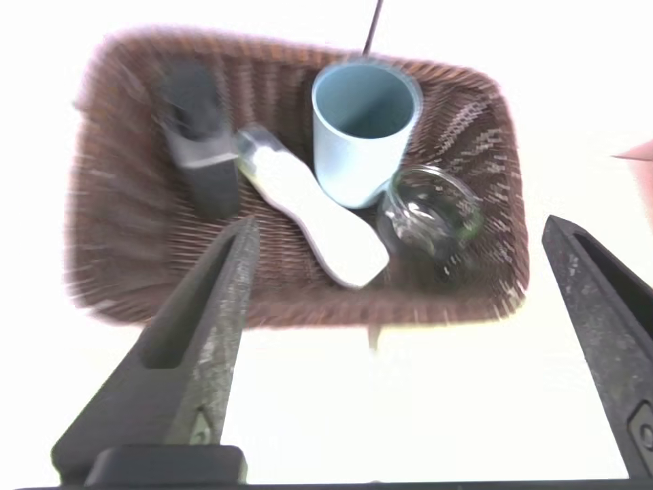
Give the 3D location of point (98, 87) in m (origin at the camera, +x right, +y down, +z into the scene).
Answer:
(-0.149, -0.104, 0.301)

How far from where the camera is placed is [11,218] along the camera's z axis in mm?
384

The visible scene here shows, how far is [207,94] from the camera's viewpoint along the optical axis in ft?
0.853

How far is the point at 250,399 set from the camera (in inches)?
14.05

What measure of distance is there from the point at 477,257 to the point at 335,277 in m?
0.118

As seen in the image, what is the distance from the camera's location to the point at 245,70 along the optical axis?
1.114ft

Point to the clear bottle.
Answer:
(313,208)

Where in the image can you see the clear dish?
[433, 214]

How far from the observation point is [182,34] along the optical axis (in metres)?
0.330

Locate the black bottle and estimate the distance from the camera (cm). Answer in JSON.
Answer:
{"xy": [196, 135], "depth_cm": 27.5}

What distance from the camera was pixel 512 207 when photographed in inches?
12.44

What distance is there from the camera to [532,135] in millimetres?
442

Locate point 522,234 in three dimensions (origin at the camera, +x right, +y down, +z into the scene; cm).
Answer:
(14.4, -0.8, 30.8)

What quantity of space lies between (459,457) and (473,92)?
302 mm

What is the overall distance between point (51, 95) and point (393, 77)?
1.034 feet

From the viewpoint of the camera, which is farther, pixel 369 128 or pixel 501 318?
pixel 369 128

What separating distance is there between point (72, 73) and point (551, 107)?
45.1 centimetres

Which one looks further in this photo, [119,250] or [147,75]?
[147,75]

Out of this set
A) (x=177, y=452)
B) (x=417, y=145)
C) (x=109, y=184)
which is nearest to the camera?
(x=177, y=452)

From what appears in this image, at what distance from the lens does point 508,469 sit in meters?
0.356
